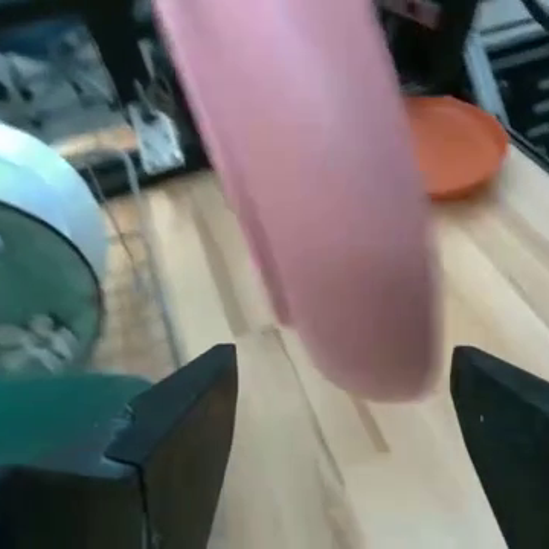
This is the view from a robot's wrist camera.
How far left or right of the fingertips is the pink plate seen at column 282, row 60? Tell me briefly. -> From here, 0.014 m to the left.
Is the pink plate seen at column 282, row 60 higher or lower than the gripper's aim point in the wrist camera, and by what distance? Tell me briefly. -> Looks like 0.062 m up.
